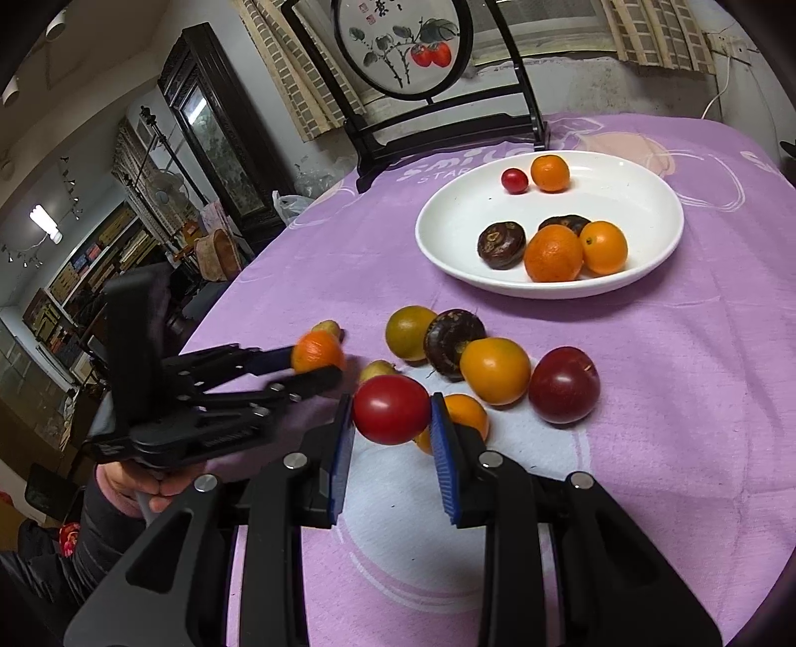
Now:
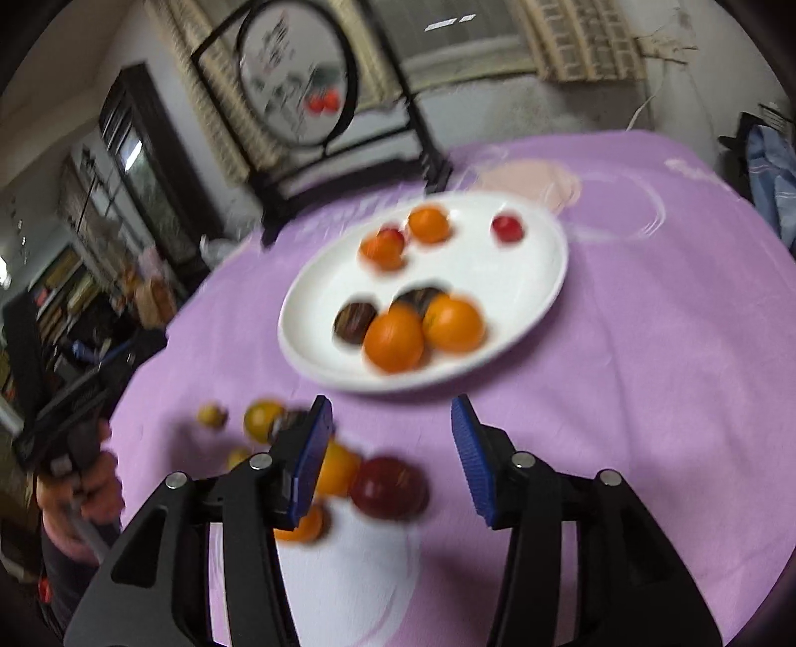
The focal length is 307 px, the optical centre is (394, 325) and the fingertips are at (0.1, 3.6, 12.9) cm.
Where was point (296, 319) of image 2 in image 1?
[432, 240]
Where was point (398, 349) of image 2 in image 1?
[568, 257]
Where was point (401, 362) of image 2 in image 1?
[569, 270]
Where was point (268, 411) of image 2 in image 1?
[421, 318]
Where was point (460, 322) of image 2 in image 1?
[615, 243]
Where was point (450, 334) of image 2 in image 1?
[605, 253]
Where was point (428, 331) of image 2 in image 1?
[585, 248]
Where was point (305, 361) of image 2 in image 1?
[460, 271]
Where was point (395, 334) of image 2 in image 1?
[562, 245]
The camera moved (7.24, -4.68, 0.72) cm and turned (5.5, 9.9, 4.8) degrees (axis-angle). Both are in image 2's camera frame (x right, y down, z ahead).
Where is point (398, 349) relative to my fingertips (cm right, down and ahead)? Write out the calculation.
Match in image 1: (568, 257)
Lens distortion: too large to triangulate
Depth ≈ 18.1 cm
Right of the camera = (x − centre x) × depth ÷ focal length = (398 − 394) × 18.1 ÷ 307 = 0.2 cm
Down from the camera = (y − centre y) × depth ÷ focal length = (349 − 325) × 18.1 ÷ 307 = 1.4 cm
From the fingertips = (right, down, depth) − fingertips = (0.2, 1.4, 18.1) − (0.1, 3.6, 12.9) = (0.1, -2.2, 5.2) cm
Is that point where the fingertips would close? no
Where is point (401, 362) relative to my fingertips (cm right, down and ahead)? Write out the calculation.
Match in image 1: (569, 270)
Lens distortion: too large to triangulate
Depth ≈ 18.3 cm
Right of the camera = (x − centre x) × depth ÷ focal length = (401 − 394) × 18.3 ÷ 307 = 0.4 cm
Down from the camera = (y − centre y) × depth ÷ focal length = (362 − 325) × 18.3 ÷ 307 = 2.2 cm
From the fingertips = (right, down, depth) − fingertips = (0.4, 2.2, 18.3) − (0.1, 3.6, 12.9) = (0.3, -1.4, 5.4) cm
Is that point where the fingertips would close? no
